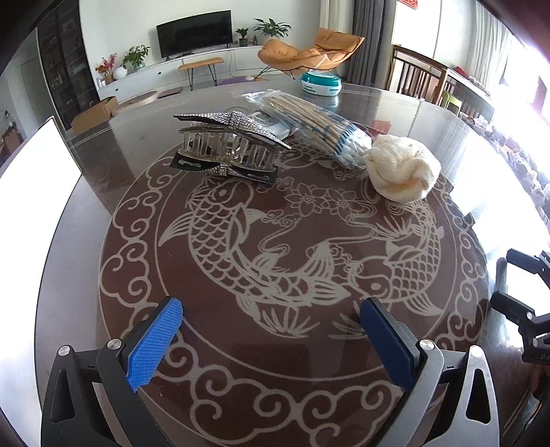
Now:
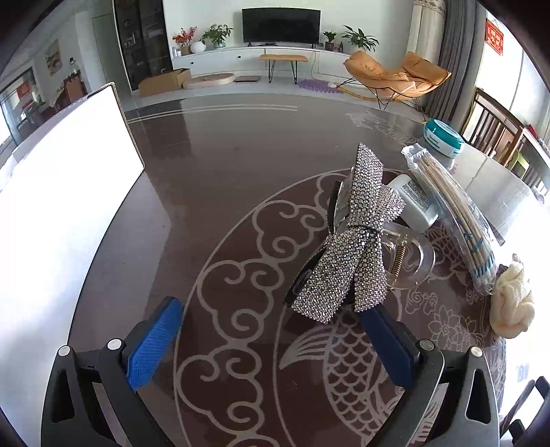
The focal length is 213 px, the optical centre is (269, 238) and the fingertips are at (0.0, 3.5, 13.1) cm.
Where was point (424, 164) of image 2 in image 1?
[270, 98]
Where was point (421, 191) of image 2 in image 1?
[269, 117]
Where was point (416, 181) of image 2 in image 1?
[264, 112]
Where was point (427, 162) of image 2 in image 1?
[274, 96]
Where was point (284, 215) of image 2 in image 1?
[165, 164]
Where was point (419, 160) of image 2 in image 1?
[266, 97]
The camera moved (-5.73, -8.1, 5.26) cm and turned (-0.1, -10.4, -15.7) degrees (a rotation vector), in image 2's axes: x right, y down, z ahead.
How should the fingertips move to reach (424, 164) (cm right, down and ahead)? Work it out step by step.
In image 1: (270, 98)
Lens distortion: too large to triangulate
Depth by eye ≈ 14.0 cm
Right of the camera ≈ 13.5 cm
Down from the camera ≈ -6.5 cm
From the fingertips = (right, down, depth) - fingertips = (13.5, -6.5, 14.0) - (0.0, 3.5, 13.1) = (13.5, -10.0, 0.9) cm
Between the fingers? no
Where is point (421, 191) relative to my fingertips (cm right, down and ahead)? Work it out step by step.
In image 1: (269, 117)
Lens distortion: too large to triangulate
Depth by eye ≈ 14.2 cm
Right of the camera ≈ 12.9 cm
Down from the camera ≈ -3.9 cm
From the fingertips = (right, down, depth) - fingertips = (12.9, -3.9, 14.2) - (0.0, 3.5, 13.1) = (12.9, -7.4, 1.1) cm
Between the fingers? no
